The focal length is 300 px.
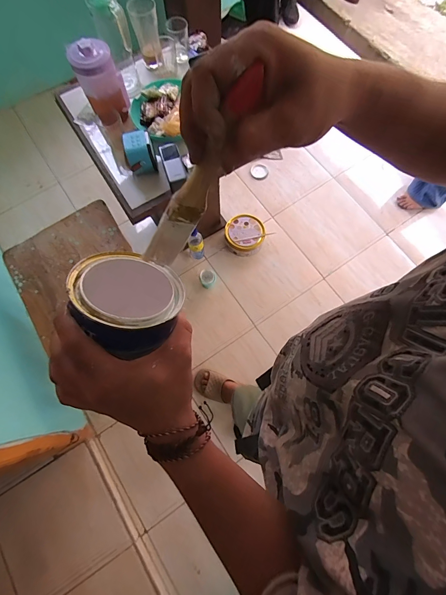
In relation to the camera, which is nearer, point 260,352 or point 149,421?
point 149,421

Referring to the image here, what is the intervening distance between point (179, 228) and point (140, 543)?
1271 mm

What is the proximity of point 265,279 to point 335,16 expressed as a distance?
1977 mm

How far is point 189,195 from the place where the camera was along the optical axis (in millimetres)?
233

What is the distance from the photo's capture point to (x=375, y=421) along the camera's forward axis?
0.650 feet

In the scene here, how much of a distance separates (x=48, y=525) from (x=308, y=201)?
5.657ft

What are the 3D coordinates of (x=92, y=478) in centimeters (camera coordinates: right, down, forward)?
(-54.0, 74.9, 123.2)

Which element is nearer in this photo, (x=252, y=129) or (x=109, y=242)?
(x=252, y=129)

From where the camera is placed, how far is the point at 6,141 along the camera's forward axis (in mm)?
1755

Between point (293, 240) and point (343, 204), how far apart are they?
28.5cm

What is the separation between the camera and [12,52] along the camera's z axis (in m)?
1.83

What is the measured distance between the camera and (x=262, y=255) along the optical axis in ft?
4.58

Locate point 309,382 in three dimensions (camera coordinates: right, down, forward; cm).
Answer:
(8.7, 8.5, 29.7)

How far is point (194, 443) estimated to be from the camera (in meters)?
0.26

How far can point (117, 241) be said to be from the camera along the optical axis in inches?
42.58

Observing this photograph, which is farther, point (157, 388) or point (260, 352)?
point (260, 352)

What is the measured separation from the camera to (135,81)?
38.00 inches

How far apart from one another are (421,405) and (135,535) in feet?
4.19

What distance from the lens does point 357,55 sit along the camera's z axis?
6.189ft

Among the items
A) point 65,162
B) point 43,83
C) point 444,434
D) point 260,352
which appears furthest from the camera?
point 43,83

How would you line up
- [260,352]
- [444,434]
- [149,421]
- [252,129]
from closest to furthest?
[444,434] < [252,129] < [149,421] < [260,352]

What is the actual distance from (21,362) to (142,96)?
1.00m

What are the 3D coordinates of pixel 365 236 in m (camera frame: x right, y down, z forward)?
(0.679, -0.289, 1.421)
